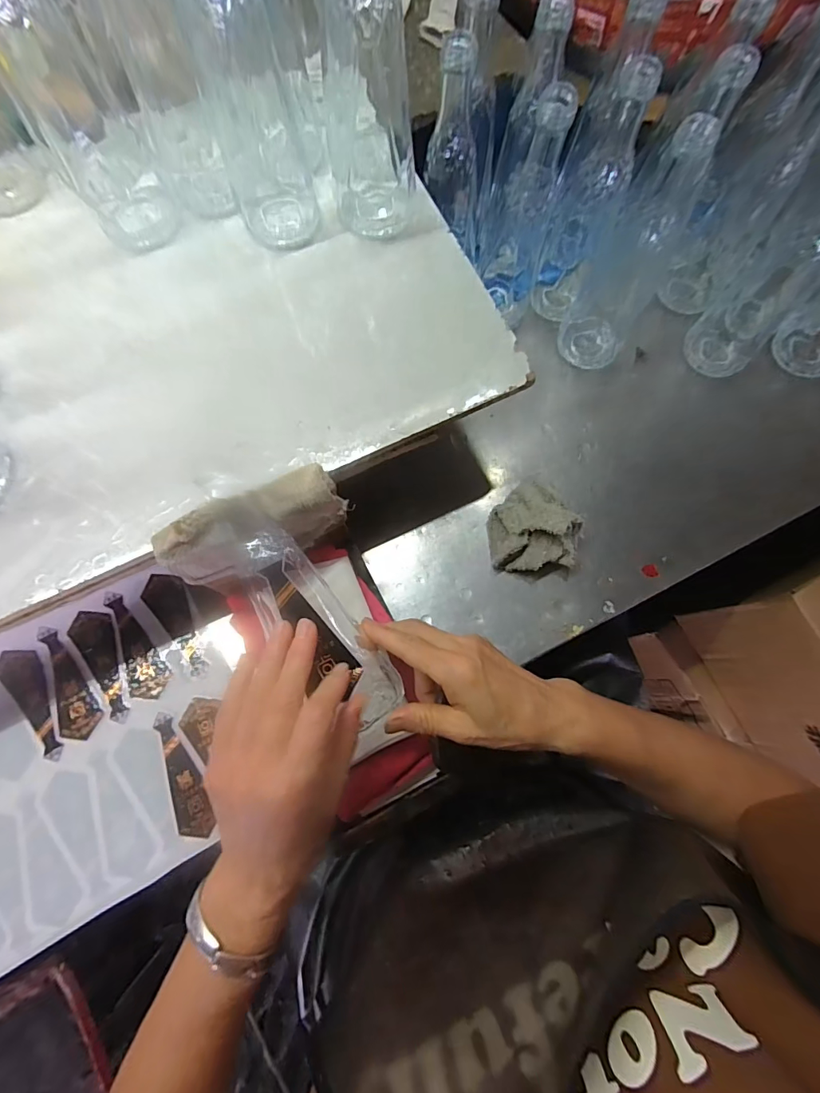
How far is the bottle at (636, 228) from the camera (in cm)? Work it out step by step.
Edges: (704, 112), (575, 368)
Real span ~ 25.6 cm
Span in pixels = sqrt((704 - 575)**2 + (368 - 112)**2) = 287 px
Focal length ~ 460 px
Depth = focal length * real span / span in pixels = 460 * 25.6 / 287 = 41.0 cm
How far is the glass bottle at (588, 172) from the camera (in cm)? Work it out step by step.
Edges: (642, 53), (552, 322)
Real span ~ 26.2 cm
Span in pixels = sqrt((642 - 552)**2 + (322 - 53)**2) = 284 px
Depth = focal length * real span / span in pixels = 460 * 26.2 / 284 = 42.4 cm
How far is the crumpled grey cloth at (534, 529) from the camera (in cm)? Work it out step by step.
Edges: (486, 528), (582, 528)
Real span ~ 9.1 cm
Span in pixels = 582 - 486 = 96 px
Depth = focal length * real span / span in pixels = 460 * 9.1 / 96 = 43.6 cm
